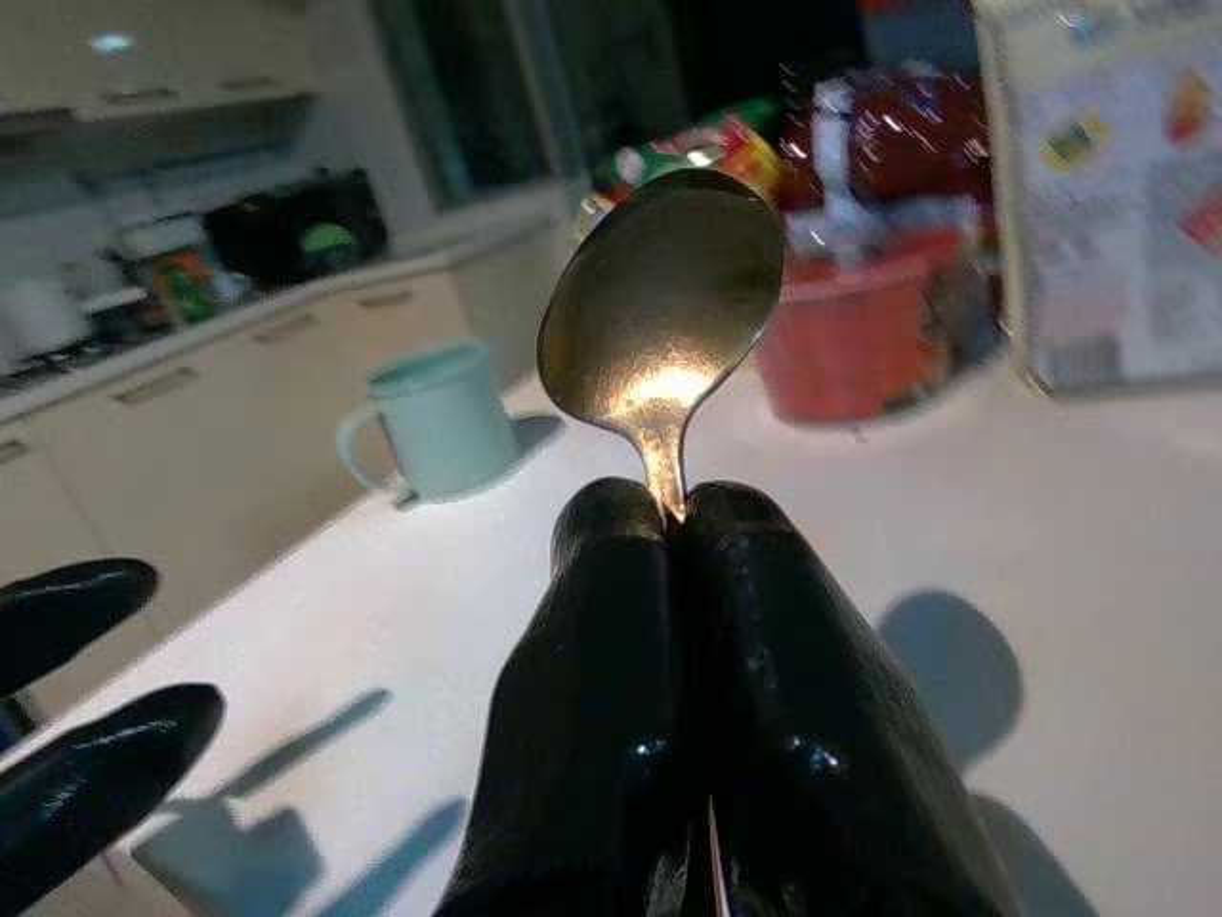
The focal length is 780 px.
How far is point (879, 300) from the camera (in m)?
0.374
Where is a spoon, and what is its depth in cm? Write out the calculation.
Pixel: (659, 306)
Opposite edges: (557, 280), (740, 363)
Span in the image = sqrt((740 - 557)^2 + (363 - 280)^2) = 201 px
Real span: about 3.3 cm
Distance = focal length * real span / span in the image = 780 * 3.3 / 201 = 12.8 cm
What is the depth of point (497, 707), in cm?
6.6
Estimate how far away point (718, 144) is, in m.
0.556
